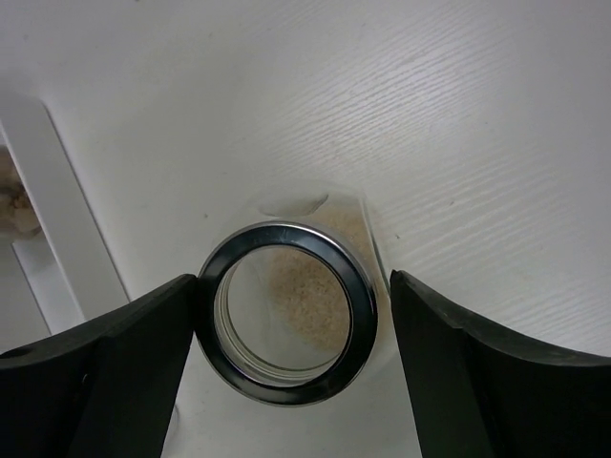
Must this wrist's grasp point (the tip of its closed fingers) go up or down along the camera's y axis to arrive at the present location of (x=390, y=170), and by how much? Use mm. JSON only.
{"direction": "up", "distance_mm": 55}

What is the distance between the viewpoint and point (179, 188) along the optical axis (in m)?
0.251

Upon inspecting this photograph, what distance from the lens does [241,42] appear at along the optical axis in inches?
9.31

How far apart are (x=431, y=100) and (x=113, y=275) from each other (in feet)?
0.771

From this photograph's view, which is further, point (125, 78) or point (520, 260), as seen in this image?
point (125, 78)

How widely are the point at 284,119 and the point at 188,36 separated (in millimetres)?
86

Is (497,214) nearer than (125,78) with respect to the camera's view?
Yes

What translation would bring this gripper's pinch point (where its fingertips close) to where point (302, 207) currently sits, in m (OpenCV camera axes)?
(0.002, -0.034, 0.085)

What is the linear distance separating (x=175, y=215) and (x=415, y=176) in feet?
0.514

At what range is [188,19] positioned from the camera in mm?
243

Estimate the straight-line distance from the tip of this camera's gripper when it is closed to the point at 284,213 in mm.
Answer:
93

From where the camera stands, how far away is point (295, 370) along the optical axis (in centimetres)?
14.4

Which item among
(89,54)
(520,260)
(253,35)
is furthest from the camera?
(89,54)

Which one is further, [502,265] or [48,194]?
[48,194]

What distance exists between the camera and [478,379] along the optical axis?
0.071 meters

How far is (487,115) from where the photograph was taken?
209mm

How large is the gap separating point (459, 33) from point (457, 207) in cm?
9.7

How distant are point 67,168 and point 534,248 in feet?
0.998

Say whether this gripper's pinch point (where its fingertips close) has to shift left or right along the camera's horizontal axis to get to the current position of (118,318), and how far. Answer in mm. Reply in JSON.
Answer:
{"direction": "left", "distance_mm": 44}

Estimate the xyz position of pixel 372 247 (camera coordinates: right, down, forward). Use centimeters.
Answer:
(3.9, 0.9, 22.3)

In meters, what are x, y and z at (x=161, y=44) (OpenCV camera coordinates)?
(-0.096, -0.124, 0.248)

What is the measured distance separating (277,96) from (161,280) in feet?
0.473

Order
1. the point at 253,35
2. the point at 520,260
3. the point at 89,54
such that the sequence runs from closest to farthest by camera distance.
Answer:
the point at 520,260 < the point at 253,35 < the point at 89,54

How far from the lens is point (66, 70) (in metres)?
0.263

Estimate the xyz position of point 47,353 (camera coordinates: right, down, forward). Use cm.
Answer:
(-5.1, 2.4, 7.3)

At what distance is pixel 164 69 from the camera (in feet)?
0.814

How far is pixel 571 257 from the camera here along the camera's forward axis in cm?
20.5
